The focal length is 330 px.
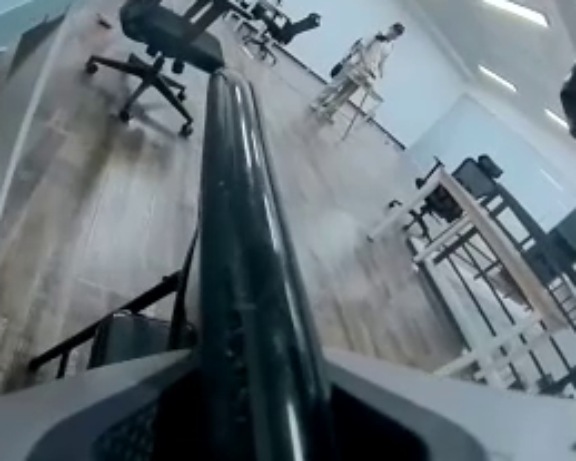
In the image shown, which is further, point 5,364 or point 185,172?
point 185,172

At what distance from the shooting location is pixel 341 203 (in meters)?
2.832

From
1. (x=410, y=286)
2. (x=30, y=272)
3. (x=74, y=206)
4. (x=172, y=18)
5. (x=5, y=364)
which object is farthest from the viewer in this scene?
(x=410, y=286)

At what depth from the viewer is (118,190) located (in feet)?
3.873

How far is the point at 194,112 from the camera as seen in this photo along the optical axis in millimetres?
2044

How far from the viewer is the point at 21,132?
18.30 inches

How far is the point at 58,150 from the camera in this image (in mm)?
1067

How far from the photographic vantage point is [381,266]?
8.218 feet

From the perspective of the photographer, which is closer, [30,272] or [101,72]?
[30,272]

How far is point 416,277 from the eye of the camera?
114.72 inches

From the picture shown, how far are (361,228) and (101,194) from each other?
2.093 metres

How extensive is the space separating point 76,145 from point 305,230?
4.456 ft

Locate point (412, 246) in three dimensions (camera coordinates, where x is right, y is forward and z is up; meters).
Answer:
(1.269, 3.402, -0.172)

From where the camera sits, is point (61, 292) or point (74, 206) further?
point (74, 206)

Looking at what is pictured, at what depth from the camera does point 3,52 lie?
1101mm

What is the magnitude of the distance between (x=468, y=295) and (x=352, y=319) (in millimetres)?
1809

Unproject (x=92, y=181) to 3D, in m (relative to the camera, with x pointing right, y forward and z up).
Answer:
(-0.722, 1.109, 0.170)

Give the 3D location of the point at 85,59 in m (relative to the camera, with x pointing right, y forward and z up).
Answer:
(-1.147, 1.553, 0.965)

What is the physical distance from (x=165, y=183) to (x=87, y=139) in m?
0.387

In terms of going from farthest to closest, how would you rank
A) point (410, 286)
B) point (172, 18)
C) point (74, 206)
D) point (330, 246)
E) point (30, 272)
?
1. point (410, 286)
2. point (330, 246)
3. point (172, 18)
4. point (74, 206)
5. point (30, 272)

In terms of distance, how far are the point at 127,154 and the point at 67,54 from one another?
81.7cm

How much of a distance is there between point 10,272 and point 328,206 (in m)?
2.154

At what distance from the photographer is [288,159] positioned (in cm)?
265.4
